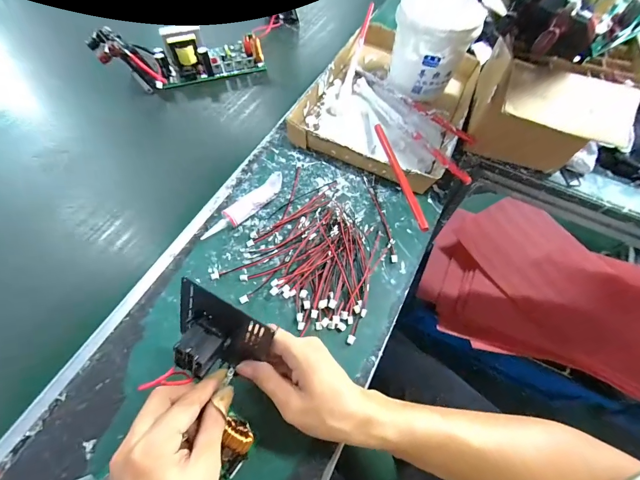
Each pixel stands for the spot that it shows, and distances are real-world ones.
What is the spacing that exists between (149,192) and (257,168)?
4.537 feet

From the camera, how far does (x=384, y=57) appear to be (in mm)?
584

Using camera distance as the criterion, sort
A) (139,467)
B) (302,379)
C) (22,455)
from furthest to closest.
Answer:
(22,455)
(302,379)
(139,467)

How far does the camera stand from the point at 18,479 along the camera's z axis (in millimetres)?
276

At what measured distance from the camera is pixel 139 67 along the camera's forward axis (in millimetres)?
502

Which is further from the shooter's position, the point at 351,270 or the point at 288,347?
the point at 351,270

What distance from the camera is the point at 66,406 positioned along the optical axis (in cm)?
30.1

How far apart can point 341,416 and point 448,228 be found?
80.9 centimetres

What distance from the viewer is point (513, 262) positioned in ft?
2.88

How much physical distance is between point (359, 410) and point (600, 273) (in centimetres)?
95.9

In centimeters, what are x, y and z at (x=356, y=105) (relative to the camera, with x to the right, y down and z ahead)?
(6.3, -22.9, 51.7)

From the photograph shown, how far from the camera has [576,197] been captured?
1.492 ft

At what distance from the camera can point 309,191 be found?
43.2cm

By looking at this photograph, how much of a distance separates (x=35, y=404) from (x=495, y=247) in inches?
39.38

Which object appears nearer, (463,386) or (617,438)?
(463,386)

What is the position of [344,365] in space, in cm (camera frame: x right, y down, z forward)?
(2.7, 13.8, 33.2)

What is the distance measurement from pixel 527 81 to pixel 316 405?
16.43 inches

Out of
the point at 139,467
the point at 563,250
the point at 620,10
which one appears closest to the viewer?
the point at 139,467

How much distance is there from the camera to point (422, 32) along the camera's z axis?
444 millimetres

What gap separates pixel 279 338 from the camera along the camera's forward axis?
26.0 cm

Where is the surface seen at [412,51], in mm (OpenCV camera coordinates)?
(143, -293, 472)

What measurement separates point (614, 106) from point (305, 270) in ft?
1.37
